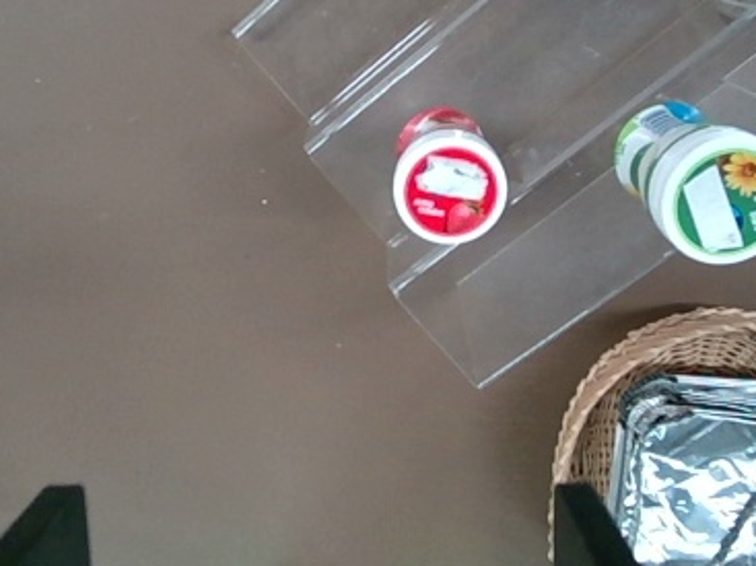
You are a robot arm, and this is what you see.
Question: left or right for the green gum near (709, 186)
Answer: Confirmed: right.

Question: Tell me how much farther the gripper must advance to line up with the green gum near (709, 186).
Answer: That'd be 6.6 in.

Question: wrist view, fingers at the green gum near (709, 186), up or down?
Answer: Up, in the camera frame.

